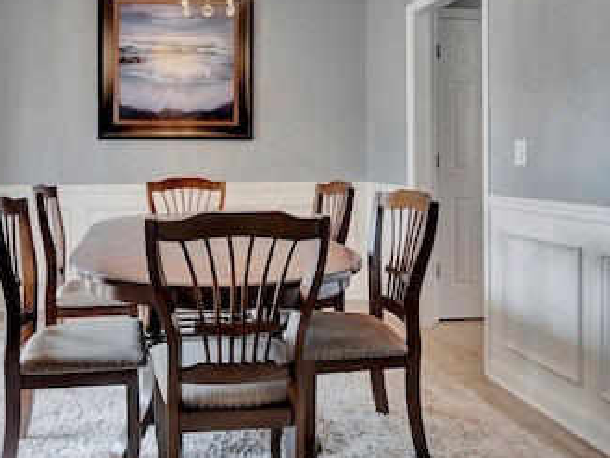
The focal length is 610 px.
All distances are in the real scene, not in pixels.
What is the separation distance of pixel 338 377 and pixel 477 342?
1.13 m

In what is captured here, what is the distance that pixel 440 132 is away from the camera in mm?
4222

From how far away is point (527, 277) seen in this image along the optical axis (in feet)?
9.89

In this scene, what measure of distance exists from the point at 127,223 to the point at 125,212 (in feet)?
4.84

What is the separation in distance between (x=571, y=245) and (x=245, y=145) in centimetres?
247

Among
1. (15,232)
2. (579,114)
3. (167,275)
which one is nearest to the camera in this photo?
(167,275)

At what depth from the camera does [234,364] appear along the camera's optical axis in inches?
68.7

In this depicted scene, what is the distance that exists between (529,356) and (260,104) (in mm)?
2505

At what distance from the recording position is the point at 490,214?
3262 millimetres

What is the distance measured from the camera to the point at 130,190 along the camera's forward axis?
4300 mm

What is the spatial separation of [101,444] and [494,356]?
1.96 metres

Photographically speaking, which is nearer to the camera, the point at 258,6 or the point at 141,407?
the point at 141,407

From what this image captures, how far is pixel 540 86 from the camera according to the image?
112 inches

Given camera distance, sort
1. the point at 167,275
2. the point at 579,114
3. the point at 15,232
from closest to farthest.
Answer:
the point at 167,275 → the point at 15,232 → the point at 579,114

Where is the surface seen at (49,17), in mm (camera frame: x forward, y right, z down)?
(4021, -1822, -1506)

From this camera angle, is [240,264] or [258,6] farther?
[258,6]

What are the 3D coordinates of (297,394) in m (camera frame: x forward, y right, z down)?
(1.74, -0.03, 0.44)

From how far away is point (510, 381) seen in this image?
3181 mm

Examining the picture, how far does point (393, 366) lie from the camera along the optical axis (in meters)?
2.24

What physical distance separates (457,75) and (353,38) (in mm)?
906

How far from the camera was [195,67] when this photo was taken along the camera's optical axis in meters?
4.31

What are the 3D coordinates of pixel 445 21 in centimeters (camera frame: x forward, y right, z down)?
(412, 92, -139)
